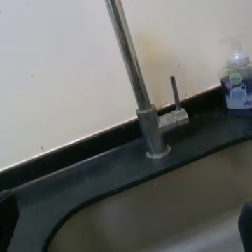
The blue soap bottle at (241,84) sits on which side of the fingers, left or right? Going by the photo, right.
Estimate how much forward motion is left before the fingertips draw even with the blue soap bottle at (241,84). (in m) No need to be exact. About 0.31 m along the axis.
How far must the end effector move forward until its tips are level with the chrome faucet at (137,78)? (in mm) Looks like 259 mm.
